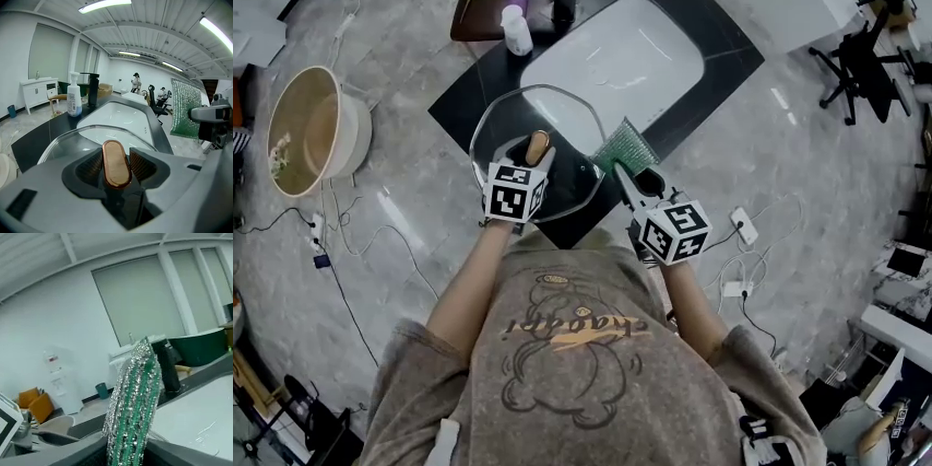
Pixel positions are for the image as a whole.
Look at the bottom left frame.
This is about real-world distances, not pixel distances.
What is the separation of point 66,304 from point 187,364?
275.3cm

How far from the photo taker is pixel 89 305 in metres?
2.886

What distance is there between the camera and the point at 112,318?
304.5 centimetres

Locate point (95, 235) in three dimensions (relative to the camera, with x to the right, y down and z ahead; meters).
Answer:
(-0.402, -2.093, 2.330)

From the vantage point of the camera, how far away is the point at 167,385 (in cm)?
45.5

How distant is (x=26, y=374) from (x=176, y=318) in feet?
11.643

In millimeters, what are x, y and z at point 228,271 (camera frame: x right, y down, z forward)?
(3058, -2265, 3192)

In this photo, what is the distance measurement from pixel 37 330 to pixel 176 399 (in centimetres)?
304.4

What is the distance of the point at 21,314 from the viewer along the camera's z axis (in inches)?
108.24

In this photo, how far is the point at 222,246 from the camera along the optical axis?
3095mm

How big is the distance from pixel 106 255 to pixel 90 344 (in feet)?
6.431

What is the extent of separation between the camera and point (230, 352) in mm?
2338

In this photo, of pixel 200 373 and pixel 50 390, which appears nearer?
pixel 200 373

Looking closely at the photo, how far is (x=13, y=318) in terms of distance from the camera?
2.733 metres

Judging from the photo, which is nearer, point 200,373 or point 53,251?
point 200,373

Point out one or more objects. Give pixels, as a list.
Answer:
- scrubber (133,413)

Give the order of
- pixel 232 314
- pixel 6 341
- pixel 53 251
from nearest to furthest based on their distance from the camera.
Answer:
pixel 53 251 < pixel 6 341 < pixel 232 314

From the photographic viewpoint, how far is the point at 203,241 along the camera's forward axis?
3101 millimetres
